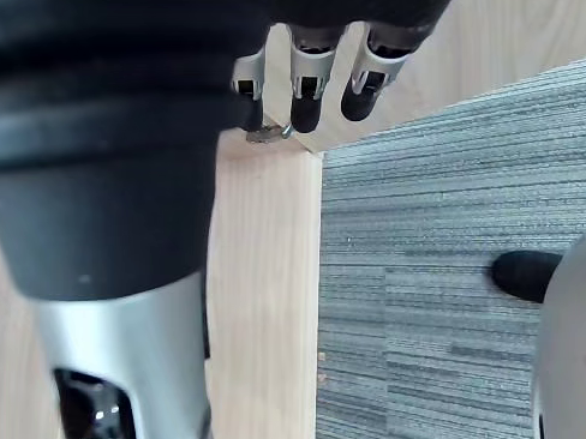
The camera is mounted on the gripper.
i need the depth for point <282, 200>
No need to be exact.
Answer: 65 cm
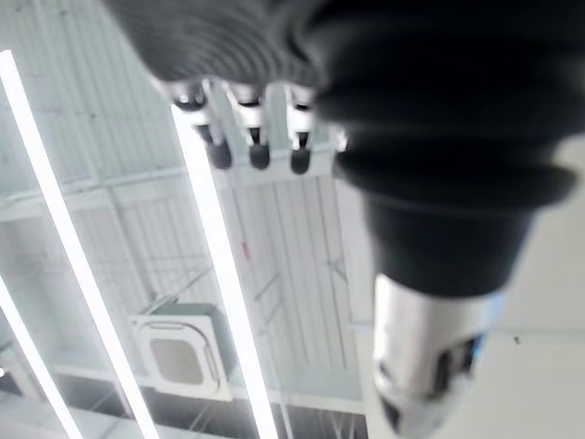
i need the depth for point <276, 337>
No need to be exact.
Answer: 204 cm
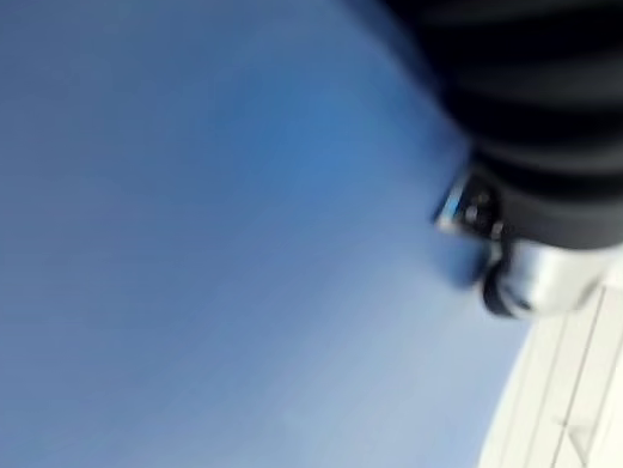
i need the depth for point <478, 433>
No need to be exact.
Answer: 11 cm
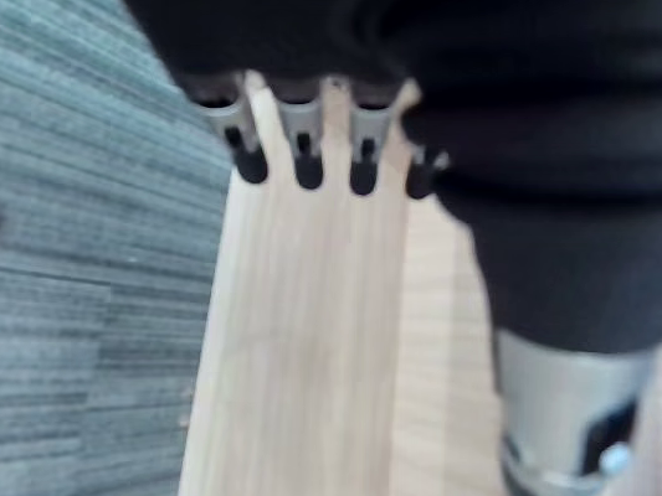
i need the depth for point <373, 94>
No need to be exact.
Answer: 10 cm
